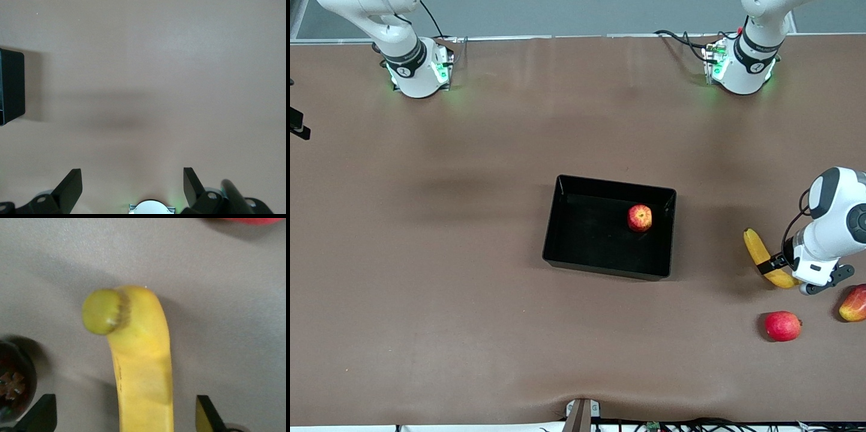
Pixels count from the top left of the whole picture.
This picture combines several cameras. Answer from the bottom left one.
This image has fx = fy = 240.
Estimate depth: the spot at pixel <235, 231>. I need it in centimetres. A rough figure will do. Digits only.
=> 17
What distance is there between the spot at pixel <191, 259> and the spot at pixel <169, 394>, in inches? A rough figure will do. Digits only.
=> 4
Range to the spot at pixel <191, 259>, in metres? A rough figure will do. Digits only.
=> 0.17
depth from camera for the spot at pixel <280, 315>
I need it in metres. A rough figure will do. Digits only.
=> 0.18
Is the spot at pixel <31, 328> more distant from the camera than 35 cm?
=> nope
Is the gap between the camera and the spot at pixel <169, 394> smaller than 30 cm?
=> yep
